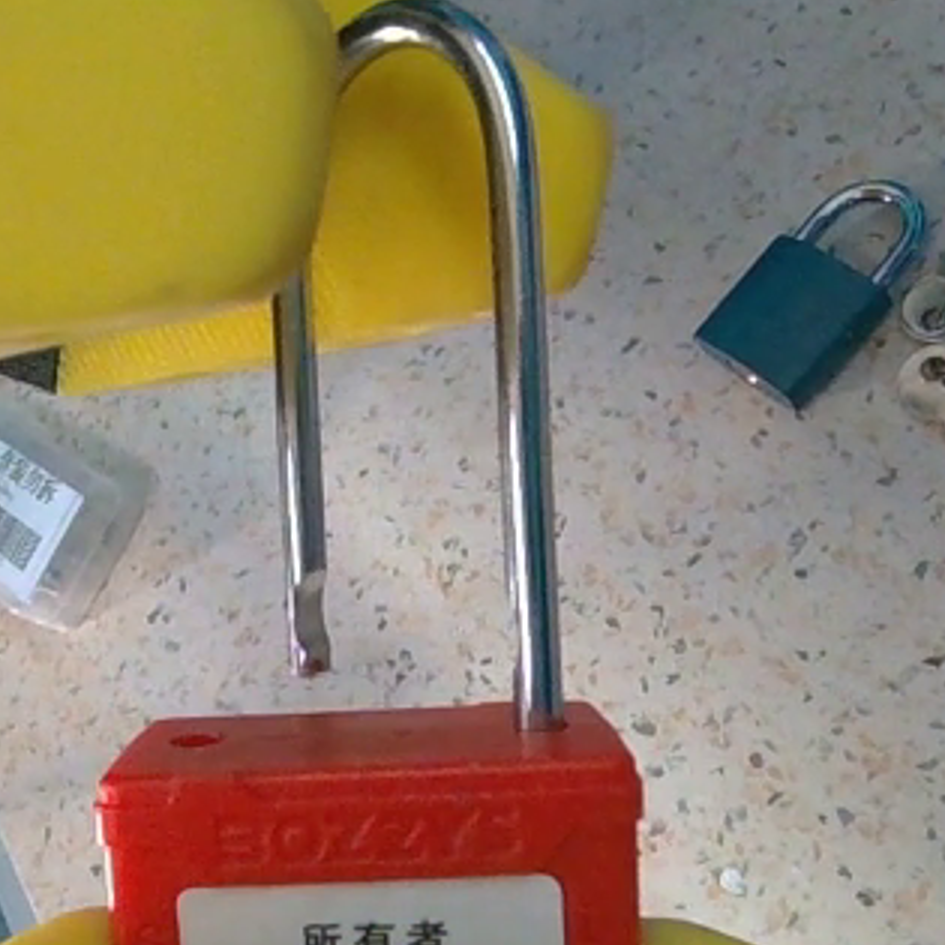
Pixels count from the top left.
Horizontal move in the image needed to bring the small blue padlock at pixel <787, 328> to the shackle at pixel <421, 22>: left.
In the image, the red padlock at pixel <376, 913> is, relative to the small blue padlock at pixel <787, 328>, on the left.
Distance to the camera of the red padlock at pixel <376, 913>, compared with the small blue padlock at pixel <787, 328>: closer.
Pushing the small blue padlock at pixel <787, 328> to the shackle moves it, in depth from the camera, closer
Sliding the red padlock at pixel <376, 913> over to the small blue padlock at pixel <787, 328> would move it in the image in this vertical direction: up.
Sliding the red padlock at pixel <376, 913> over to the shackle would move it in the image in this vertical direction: up.
